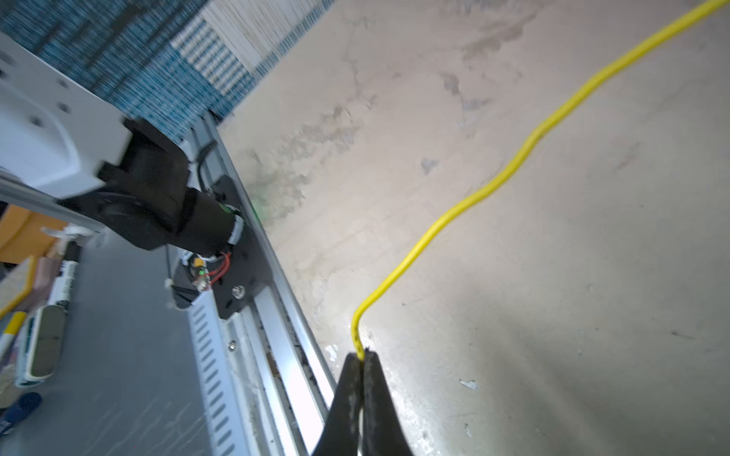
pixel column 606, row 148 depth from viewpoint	7.2 inches
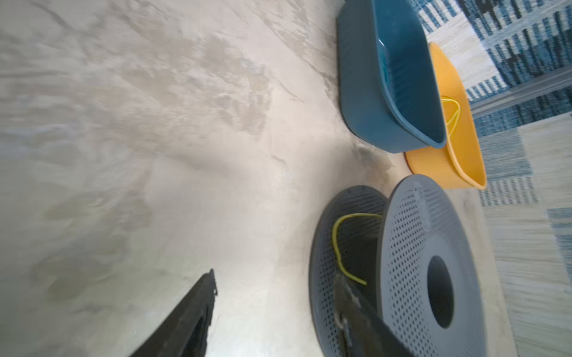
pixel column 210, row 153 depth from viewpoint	6.4 inches
